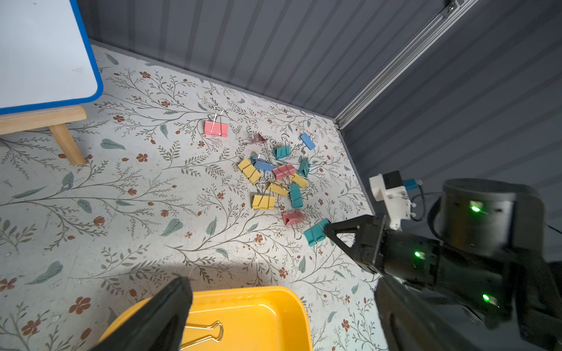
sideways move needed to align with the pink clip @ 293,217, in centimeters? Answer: right 2.9
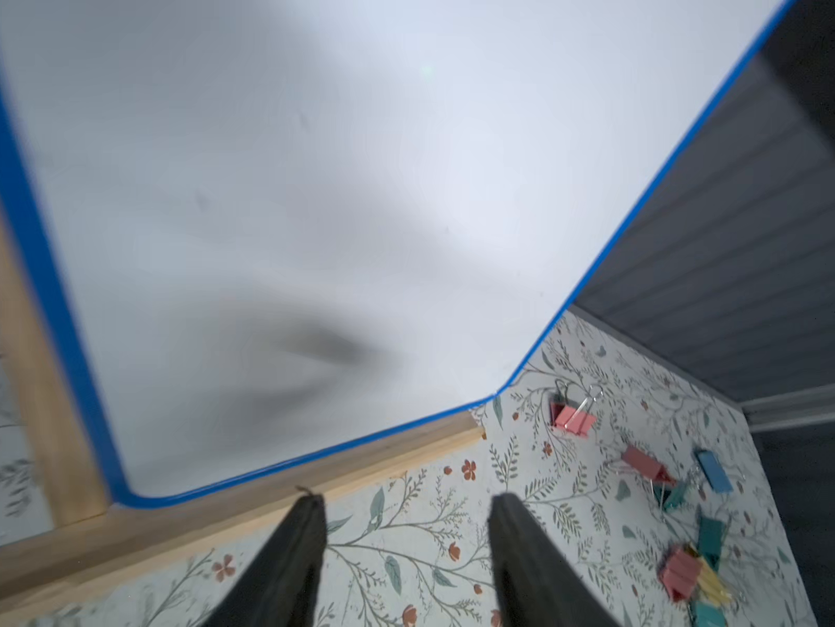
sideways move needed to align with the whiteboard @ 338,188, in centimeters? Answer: left 1.6
